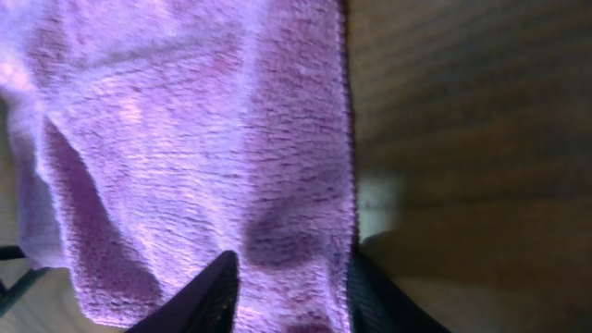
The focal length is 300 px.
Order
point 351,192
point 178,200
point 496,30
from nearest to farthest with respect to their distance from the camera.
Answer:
point 496,30
point 351,192
point 178,200

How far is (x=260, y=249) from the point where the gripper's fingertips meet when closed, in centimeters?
1.6

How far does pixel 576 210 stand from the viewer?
65mm

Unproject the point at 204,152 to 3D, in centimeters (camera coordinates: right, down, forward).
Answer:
(-3.4, -0.5, 11.7)

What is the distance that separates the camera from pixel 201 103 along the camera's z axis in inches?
4.50

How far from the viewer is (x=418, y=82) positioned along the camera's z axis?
78 millimetres

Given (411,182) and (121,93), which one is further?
(121,93)

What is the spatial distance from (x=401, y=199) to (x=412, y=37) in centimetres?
4.3

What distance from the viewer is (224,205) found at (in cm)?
11.4

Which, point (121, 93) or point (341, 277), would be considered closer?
point (341, 277)

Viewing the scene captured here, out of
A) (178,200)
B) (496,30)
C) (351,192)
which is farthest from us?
(178,200)

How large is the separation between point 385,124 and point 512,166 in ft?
0.10

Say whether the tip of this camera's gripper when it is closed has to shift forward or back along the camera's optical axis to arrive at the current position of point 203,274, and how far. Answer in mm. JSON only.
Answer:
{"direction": "back", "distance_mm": 20}

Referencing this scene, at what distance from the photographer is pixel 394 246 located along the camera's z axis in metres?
0.09

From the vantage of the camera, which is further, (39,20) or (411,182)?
(39,20)

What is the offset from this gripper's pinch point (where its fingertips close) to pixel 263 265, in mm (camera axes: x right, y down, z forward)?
(-10, 0, 10)

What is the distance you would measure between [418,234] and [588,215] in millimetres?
36

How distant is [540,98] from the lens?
0.07 meters

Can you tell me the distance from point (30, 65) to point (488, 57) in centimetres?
21.5

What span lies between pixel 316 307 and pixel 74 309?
0.24 metres

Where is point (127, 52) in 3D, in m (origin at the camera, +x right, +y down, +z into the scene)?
(-0.074, -0.050, 0.132)

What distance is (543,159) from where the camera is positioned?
0.07 meters

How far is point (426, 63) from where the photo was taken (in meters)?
0.08

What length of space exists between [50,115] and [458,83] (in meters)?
0.20

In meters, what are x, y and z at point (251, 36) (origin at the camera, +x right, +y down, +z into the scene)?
(-0.014, -0.042, 0.097)

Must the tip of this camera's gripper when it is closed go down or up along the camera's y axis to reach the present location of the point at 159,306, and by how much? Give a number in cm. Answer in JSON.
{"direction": "down", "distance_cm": 3.4}

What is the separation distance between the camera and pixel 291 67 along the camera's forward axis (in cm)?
9.2
